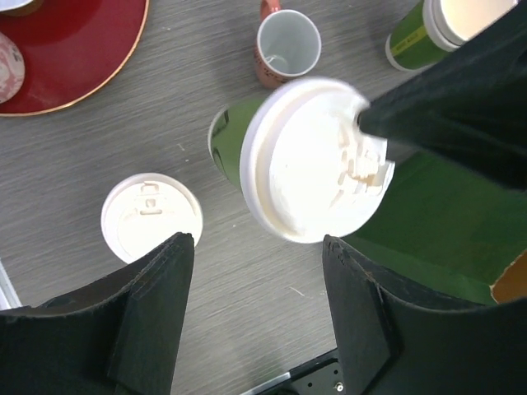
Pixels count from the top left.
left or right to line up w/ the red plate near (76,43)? left
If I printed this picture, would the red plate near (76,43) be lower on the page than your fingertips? no
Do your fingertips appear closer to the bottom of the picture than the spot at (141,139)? yes
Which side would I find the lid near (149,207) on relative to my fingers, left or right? left
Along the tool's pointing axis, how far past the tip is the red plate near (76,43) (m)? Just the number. 0.298
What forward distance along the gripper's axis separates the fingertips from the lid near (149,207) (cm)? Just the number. 9.9
